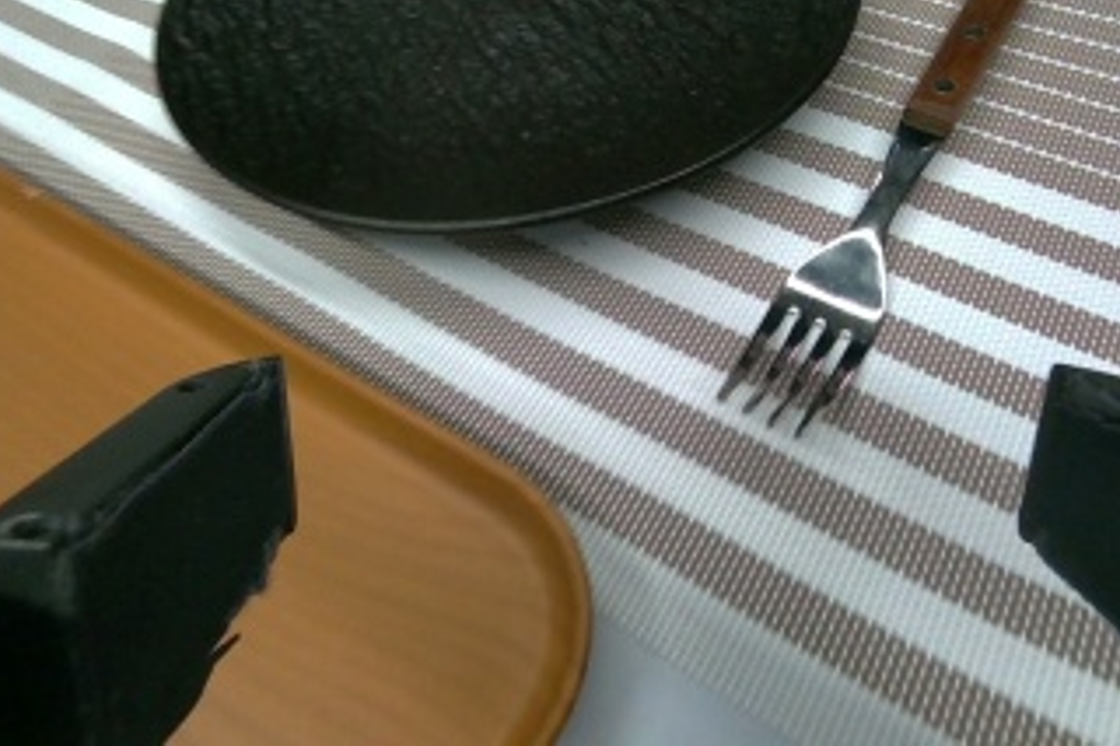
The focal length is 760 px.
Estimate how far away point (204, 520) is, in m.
0.070
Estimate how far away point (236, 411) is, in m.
0.075
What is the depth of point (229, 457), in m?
0.074
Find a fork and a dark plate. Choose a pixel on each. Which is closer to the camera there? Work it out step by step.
Fork: at (824, 306), depth ~ 18.1 cm
Dark plate: at (449, 68), depth ~ 22.9 cm
Depths: 18.1 < 22.9
Closer to the camera: fork
